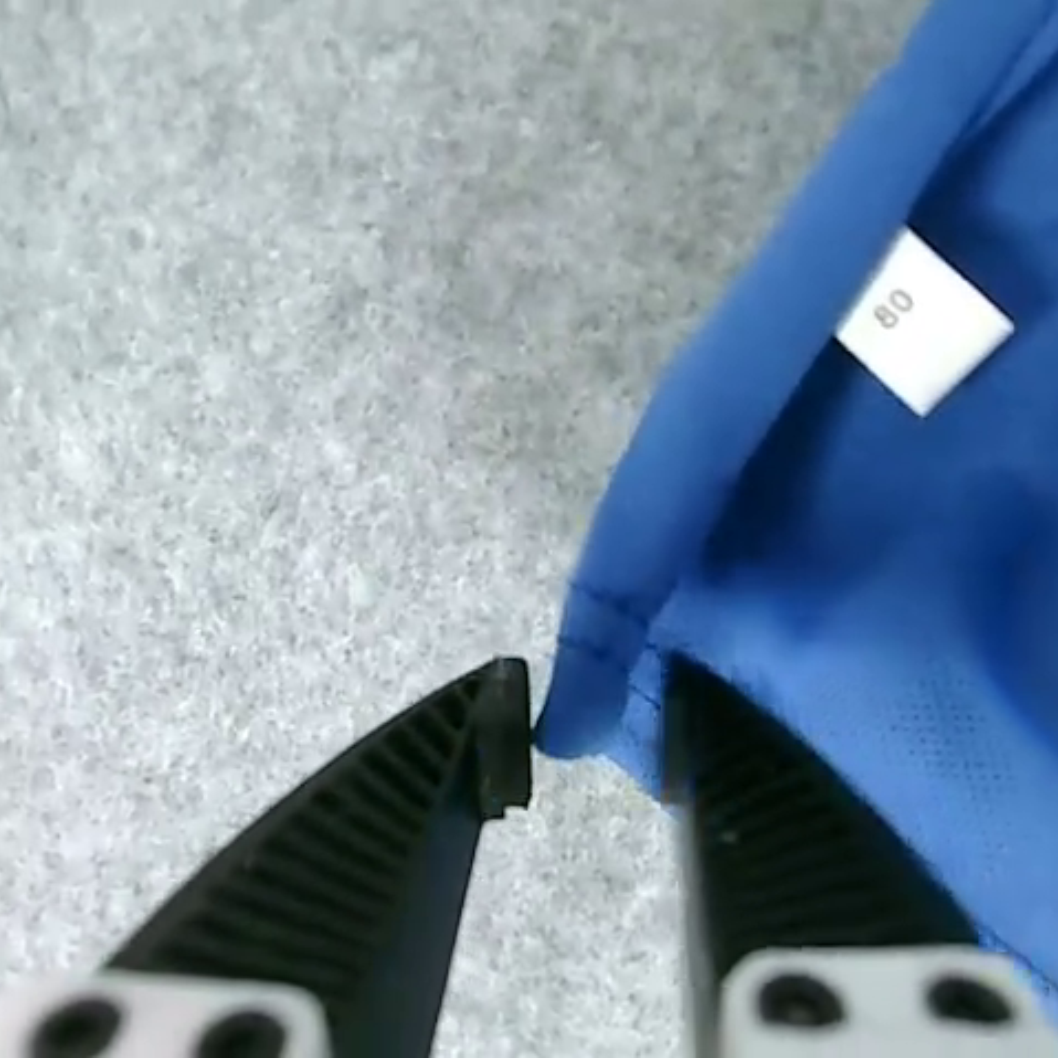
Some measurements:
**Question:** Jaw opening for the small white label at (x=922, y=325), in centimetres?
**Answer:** 1.6 centimetres

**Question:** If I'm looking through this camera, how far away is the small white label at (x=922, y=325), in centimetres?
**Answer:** 12.1 centimetres

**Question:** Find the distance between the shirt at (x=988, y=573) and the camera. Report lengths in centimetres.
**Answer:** 12.3 centimetres

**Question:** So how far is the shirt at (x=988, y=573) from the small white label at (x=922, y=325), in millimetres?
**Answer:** 31 millimetres

